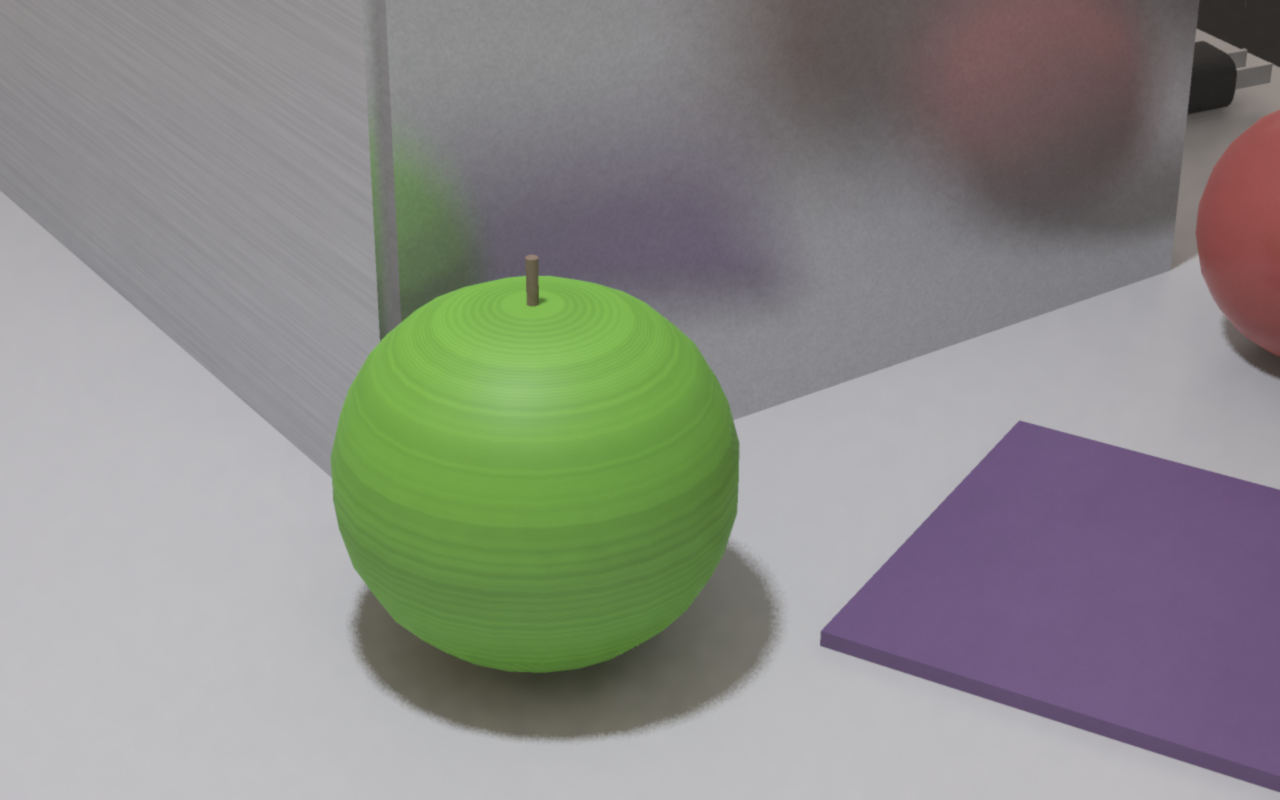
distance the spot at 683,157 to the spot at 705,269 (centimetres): 3
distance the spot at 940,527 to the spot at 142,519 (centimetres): 18
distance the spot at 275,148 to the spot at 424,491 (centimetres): 12
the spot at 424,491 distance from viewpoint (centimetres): 50
